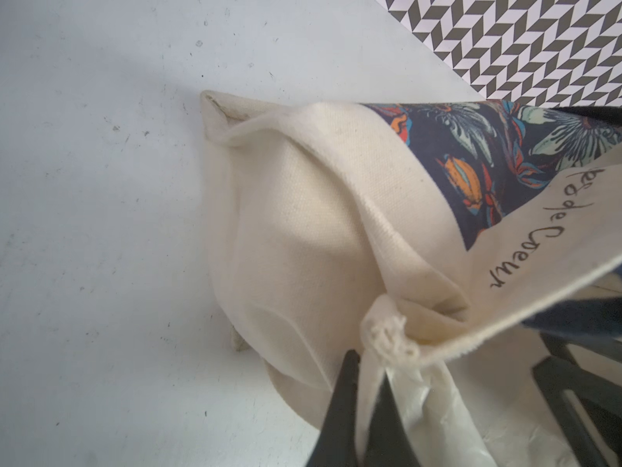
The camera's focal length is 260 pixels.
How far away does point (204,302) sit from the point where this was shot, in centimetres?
I'd say 18.4 cm.

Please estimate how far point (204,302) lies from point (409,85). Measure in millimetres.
I get 400 mm.

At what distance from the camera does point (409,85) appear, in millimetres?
Depth: 393 mm.

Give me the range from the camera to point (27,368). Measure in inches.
Roughly 5.4 in from the viewpoint.

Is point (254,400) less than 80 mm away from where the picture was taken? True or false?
False.

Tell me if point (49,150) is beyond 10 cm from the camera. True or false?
True.

